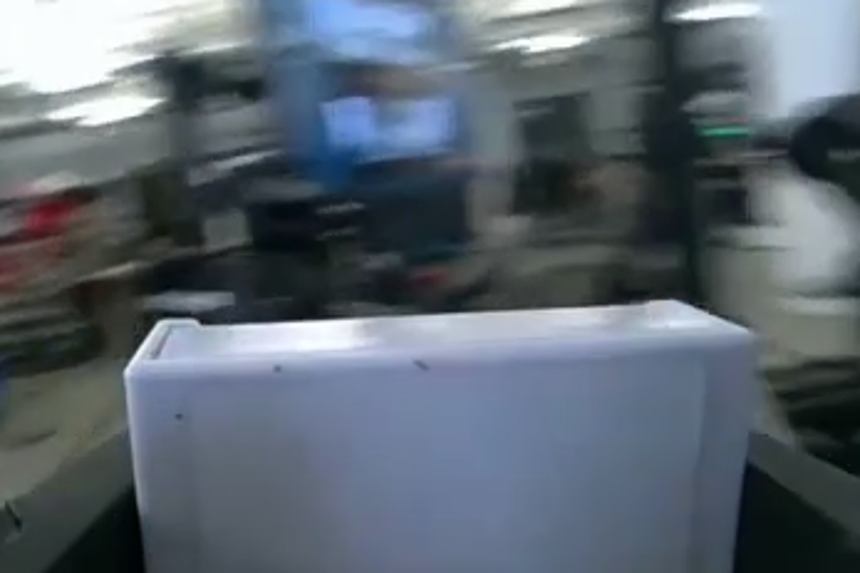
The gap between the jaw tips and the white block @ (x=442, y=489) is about 32 mm.
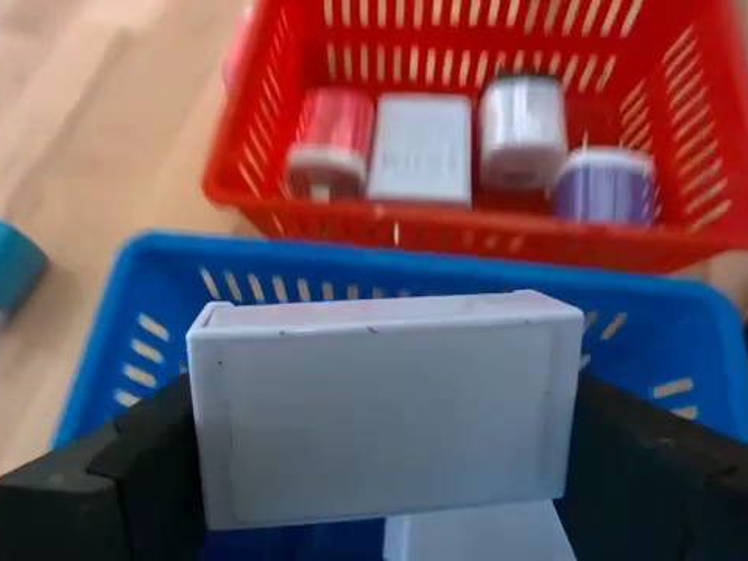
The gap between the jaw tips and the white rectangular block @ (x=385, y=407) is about 32 mm.
